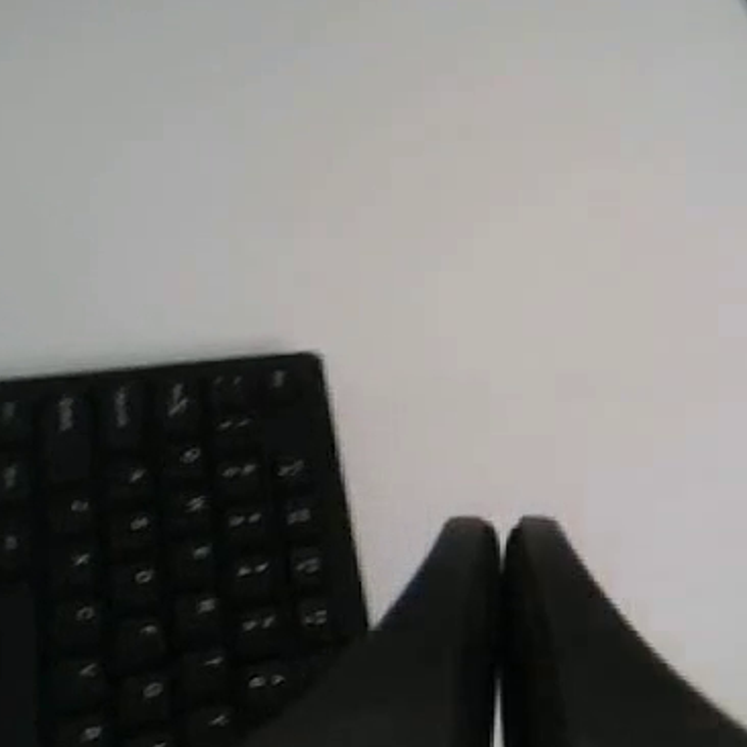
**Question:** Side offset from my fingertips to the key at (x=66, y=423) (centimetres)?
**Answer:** It comes to 15.1 centimetres left.

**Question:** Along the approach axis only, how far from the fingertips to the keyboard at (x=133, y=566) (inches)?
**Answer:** I'd say 7.8 inches.

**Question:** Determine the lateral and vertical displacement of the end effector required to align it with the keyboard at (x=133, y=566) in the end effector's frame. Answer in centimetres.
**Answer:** It's 12.0 centimetres left and 11.2 centimetres down.

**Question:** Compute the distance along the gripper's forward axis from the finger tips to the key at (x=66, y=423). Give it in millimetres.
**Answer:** Approximately 233 millimetres.

